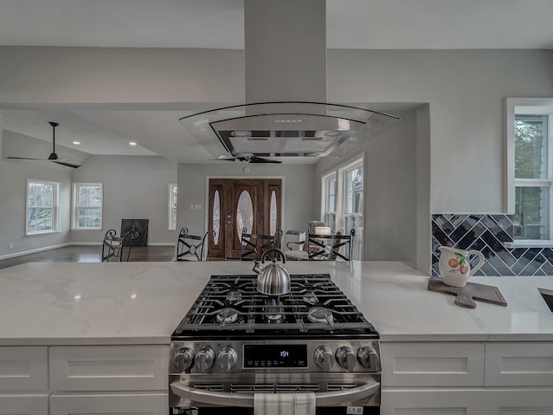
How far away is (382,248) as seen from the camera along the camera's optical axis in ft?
7.98

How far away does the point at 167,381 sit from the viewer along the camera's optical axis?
0.92 meters

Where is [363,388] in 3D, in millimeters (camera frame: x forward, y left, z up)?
(883, -300, -620)

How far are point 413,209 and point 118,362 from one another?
196 centimetres

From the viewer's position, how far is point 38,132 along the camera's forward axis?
16.4ft

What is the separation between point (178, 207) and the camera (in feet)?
20.7

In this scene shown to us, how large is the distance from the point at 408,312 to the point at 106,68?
2.26 meters

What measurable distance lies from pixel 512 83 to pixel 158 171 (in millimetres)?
7923

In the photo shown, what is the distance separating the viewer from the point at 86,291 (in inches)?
51.9

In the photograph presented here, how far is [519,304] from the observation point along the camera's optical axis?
123 centimetres

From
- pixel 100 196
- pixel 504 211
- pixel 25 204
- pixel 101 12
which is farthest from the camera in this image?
pixel 100 196

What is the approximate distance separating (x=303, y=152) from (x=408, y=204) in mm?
1045

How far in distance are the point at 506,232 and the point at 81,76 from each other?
116 inches

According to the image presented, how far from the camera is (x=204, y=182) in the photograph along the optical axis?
6.40 m

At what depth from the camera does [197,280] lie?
1531mm

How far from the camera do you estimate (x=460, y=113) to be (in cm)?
169

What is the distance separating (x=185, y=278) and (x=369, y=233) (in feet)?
6.34

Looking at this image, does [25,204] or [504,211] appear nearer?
[504,211]

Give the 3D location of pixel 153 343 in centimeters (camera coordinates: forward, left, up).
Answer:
(91, 43, -48)

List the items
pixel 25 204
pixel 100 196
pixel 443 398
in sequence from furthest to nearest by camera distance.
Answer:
pixel 100 196 → pixel 25 204 → pixel 443 398

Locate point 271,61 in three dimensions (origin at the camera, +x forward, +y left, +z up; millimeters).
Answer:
(1079, 22, 613)

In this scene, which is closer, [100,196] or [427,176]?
[427,176]

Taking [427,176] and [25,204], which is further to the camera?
[25,204]
